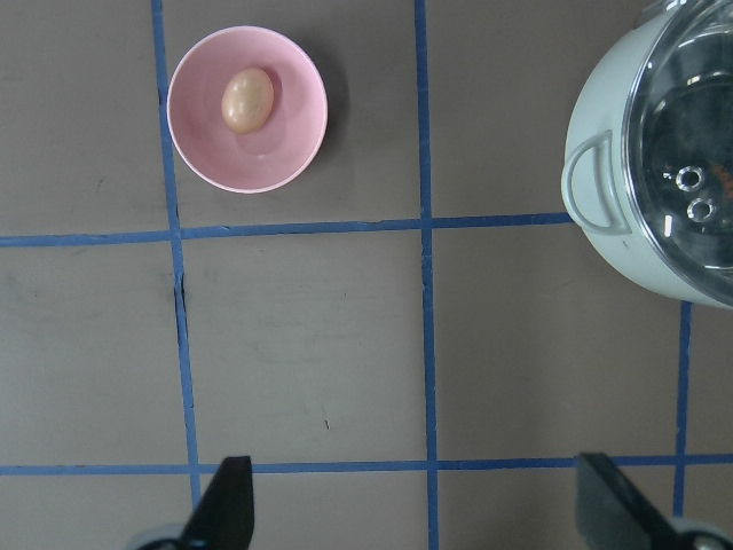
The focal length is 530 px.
How far off is the point at 590,362 from the point at 432,366 in inches? Leave out the unit.

5.9

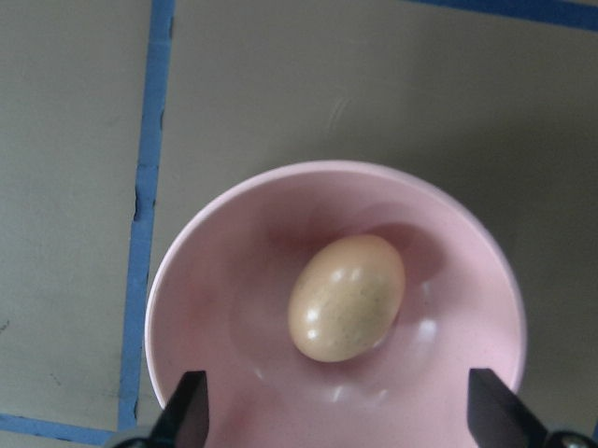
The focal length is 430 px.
How far off is the point at 162,215 from the point at 327,318 in inches? Leave out the unit.

3.7

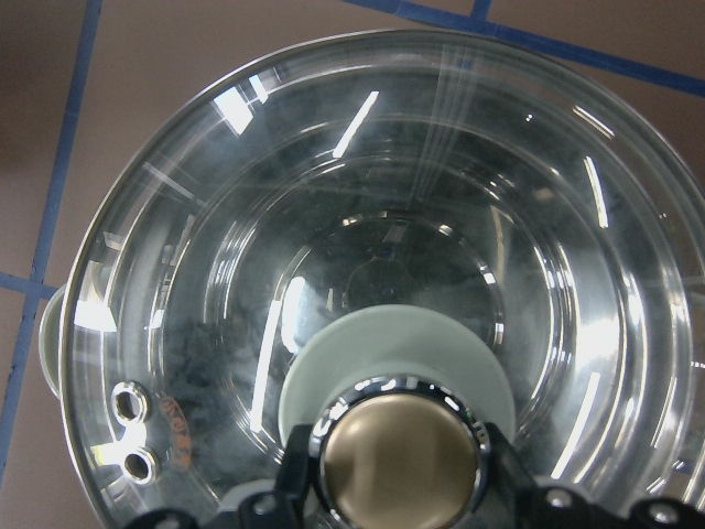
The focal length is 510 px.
How far off is the point at 8,384 from the point at 613,74 in inches? Leave out the unit.

17.8

